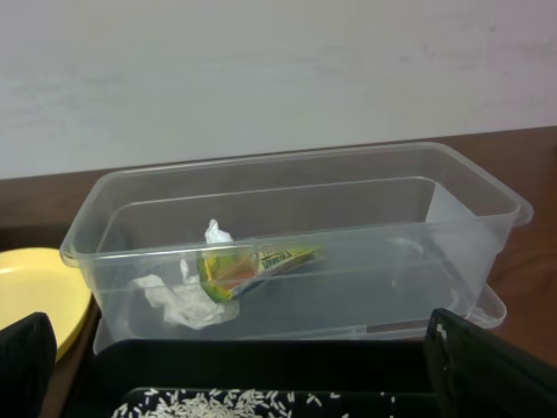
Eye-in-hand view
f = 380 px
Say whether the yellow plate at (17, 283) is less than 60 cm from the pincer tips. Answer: Yes.
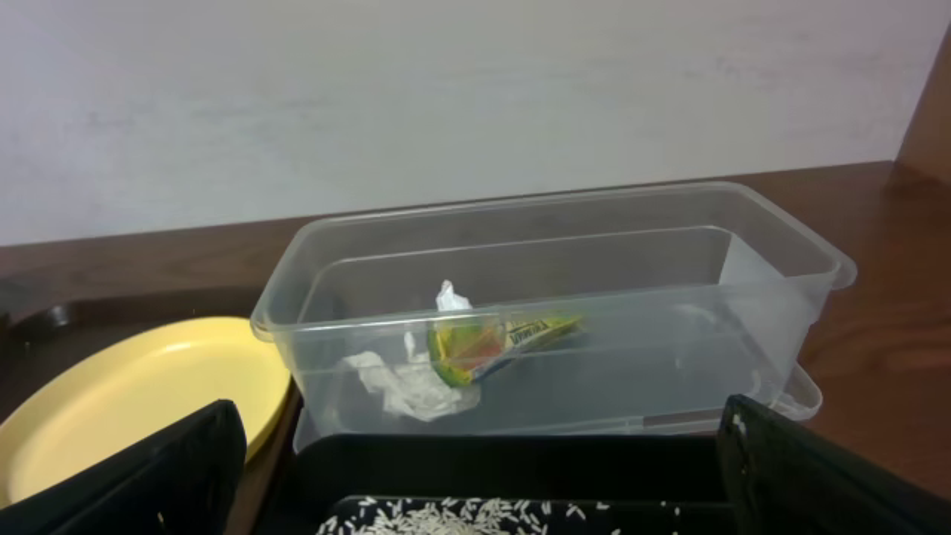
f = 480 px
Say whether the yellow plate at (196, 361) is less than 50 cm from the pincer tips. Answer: Yes.
